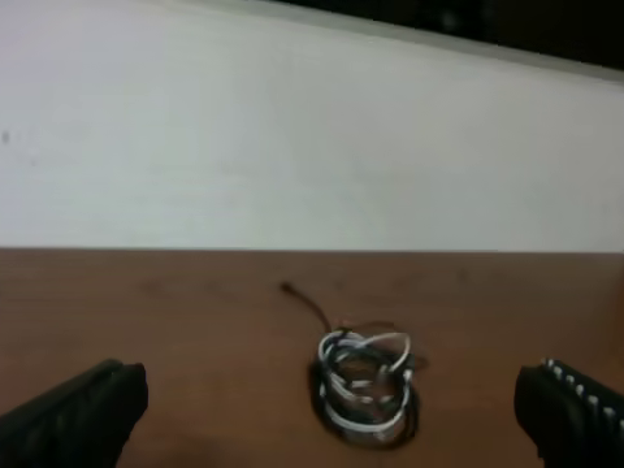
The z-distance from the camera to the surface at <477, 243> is 82.1 cm.
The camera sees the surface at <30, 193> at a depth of 59.3 cm.
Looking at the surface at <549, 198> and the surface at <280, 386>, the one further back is the surface at <549, 198>.
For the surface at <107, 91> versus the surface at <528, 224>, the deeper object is the surface at <528, 224>.
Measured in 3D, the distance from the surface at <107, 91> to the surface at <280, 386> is 42.8 cm.
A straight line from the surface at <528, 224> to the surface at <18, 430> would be 90.1 cm long.
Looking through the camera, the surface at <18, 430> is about 6.5 cm away.
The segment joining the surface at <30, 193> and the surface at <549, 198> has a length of 87.6 cm.
